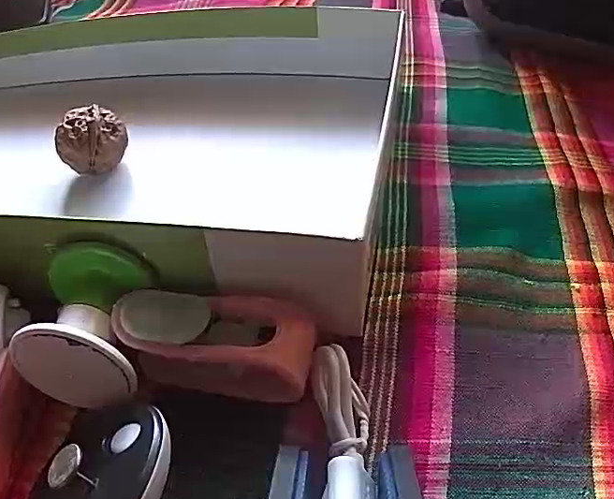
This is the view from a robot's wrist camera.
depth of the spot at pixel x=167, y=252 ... 137 millimeters
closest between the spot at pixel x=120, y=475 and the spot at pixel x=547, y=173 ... the spot at pixel x=120, y=475
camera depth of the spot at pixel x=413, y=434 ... 126 millimeters
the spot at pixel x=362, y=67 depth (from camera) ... 243 millimeters
